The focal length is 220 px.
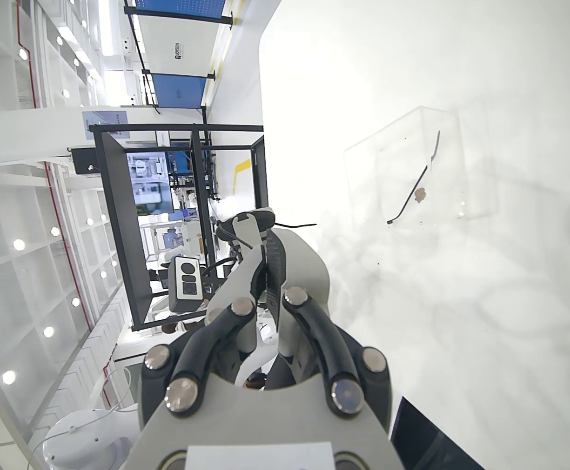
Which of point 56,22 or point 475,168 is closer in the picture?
point 475,168

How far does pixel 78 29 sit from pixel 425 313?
18.897ft

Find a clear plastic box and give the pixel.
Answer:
(447, 126)

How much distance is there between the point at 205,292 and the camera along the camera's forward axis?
26.8 cm

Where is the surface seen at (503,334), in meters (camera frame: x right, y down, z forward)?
(0.174, 0.079, 0.173)

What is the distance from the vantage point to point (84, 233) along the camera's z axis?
3.498 metres

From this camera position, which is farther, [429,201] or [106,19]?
[106,19]

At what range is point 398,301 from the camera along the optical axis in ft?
0.876

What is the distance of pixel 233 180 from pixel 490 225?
3.172 m

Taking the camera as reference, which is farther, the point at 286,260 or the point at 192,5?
the point at 192,5

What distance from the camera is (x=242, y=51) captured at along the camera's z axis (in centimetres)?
204.9

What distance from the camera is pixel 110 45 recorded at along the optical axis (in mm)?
3541

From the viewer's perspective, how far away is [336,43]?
0.965 ft

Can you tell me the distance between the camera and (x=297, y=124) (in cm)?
41.7

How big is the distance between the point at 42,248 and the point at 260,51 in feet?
12.999

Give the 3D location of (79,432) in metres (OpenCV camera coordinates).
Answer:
(-0.368, 0.356, 0.350)

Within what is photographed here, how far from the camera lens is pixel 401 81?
22.0 cm

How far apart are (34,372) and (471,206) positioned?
3982 millimetres
